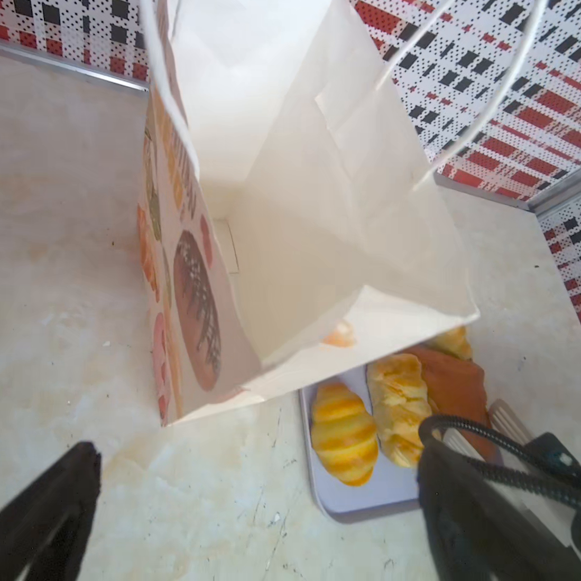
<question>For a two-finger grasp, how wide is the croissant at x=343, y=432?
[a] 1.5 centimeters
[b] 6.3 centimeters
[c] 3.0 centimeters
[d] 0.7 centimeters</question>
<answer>b</answer>
